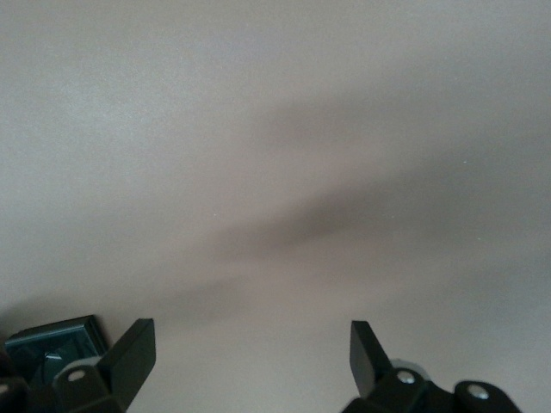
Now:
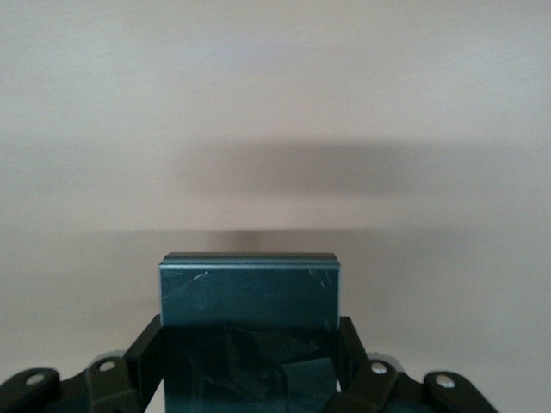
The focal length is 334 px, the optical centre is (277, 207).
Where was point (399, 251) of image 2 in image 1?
[281, 199]
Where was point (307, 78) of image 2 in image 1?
[151, 99]
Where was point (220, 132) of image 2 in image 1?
[111, 160]
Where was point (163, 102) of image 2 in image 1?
[64, 154]
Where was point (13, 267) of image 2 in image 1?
[22, 297]
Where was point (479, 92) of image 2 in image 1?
[284, 57]
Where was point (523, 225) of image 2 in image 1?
[374, 145]
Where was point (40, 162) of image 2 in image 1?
[6, 222]
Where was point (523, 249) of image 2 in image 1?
[383, 164]
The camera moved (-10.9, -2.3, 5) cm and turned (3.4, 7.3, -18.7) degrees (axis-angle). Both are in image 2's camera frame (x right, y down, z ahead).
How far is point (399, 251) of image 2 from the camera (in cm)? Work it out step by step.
In image 1: (281, 199)
Lens distortion: small
Corrected for the turn = (281, 199) rotated by (-3.4, -7.3, 18.7) degrees = (238, 213)
Parallax in x = 238 − 399 = -161 px
Pixels from centre = 238 − 277 = -39 px
Depth = (focal length × move right − pixels from centre × move ahead) ÷ parallax = (334 × (-10.9) − (-39) × 5) ÷ (-161) = (-3640.6 − (-195)) ÷ (-161) = -3445.6 ÷ (-161) = 21.4 cm
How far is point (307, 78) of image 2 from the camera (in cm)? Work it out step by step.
In image 1: (151, 99)
Lens distortion: small
Corrected for the turn = (151, 99) rotated by (-3.4, -7.3, 18.7) degrees = (144, 73)
Parallax in x = 144 − 307 = -163 px
Pixels from centre = 144 − 277 = -133 px
Depth = (focal length × move right − pixels from centre × move ahead) ÷ parallax = (334 × (-10.9) − (-133) × 5) ÷ (-163) = (-3640.6 − (-665)) ÷ (-163) = -2975.6 ÷ (-163) = 18.3 cm
